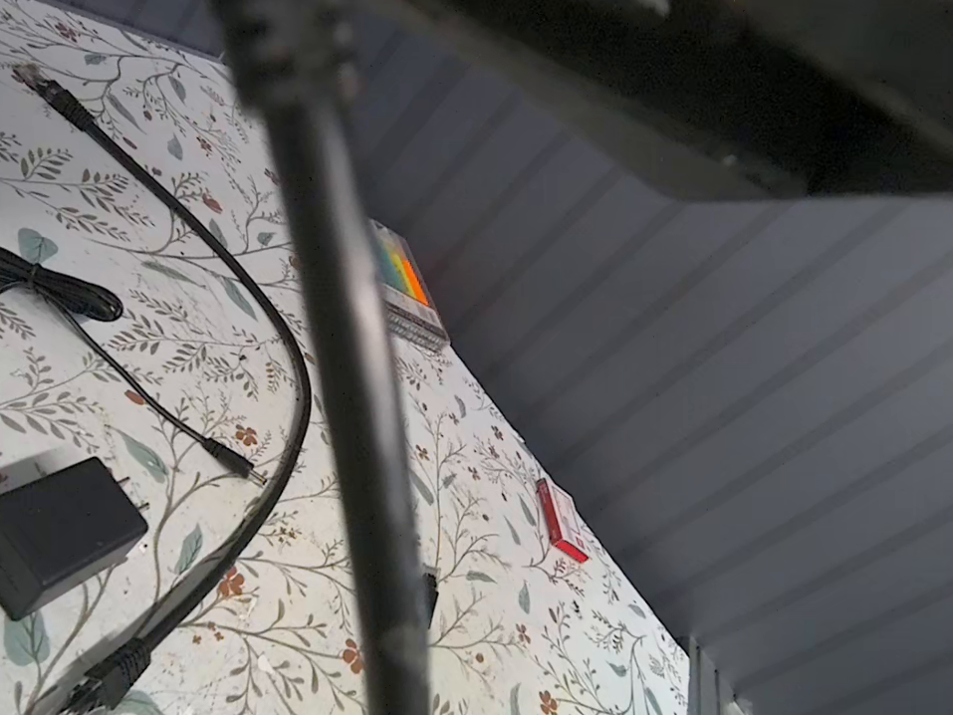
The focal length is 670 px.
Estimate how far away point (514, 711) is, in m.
0.405
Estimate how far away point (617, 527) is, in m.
0.692
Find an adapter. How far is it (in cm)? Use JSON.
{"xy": [39, 537], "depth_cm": 22.3}
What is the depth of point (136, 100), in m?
0.492
